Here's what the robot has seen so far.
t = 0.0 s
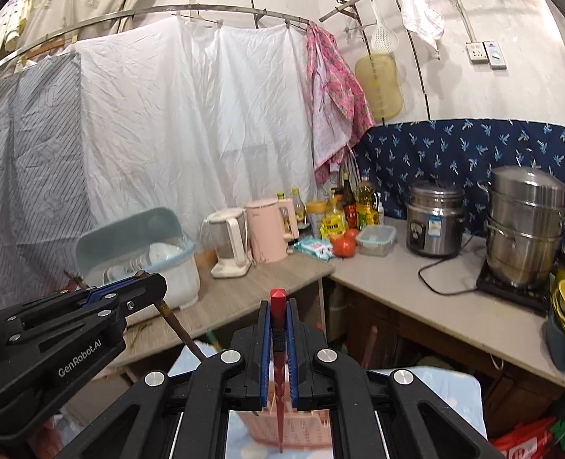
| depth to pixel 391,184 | 123 cm |
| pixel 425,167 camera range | 99 cm |
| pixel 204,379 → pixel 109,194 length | 93 cm |
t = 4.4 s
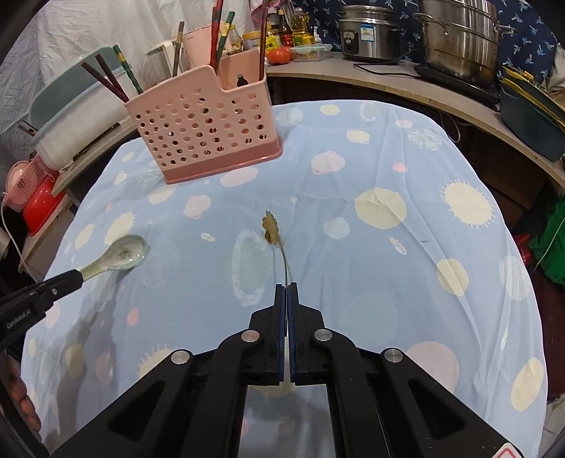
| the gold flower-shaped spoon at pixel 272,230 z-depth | 20 cm |
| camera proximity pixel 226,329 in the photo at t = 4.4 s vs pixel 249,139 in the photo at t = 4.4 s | pixel 226,329 in the photo at t = 4.4 s |
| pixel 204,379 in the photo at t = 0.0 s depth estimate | 6 cm |
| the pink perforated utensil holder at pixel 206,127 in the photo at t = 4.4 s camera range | 25 cm |
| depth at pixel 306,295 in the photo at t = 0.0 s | 99 cm |
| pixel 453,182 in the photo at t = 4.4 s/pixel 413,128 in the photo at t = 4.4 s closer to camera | pixel 453,182 in the photo at t = 4.4 s |
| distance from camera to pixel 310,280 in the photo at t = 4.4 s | 17 cm |
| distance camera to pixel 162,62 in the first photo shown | 70 cm |
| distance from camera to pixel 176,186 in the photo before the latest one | 87 cm |
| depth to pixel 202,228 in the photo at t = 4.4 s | 23 cm |
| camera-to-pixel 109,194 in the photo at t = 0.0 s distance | 74 cm |
